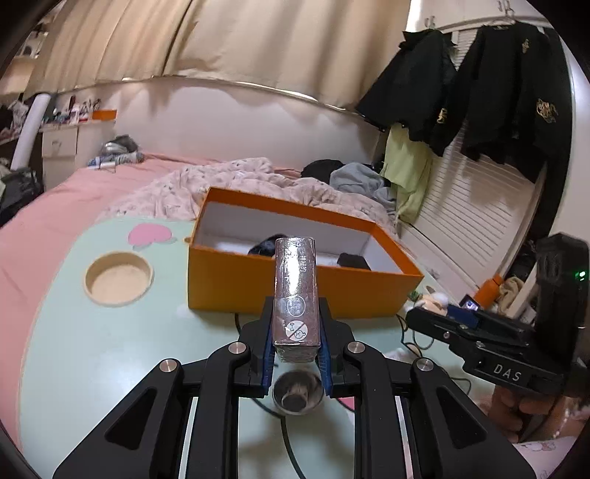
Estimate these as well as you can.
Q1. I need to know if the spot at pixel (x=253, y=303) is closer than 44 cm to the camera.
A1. Yes

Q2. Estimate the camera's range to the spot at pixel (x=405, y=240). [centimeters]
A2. Estimated at 109.5 cm.

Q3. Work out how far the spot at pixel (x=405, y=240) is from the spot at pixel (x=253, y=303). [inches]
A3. It's about 43.4 in.

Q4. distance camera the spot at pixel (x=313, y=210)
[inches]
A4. It's 11.5 in away.

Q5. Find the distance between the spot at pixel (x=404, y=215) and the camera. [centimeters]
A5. Roughly 105.6 cm.

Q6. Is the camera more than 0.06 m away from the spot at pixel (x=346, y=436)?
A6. Yes

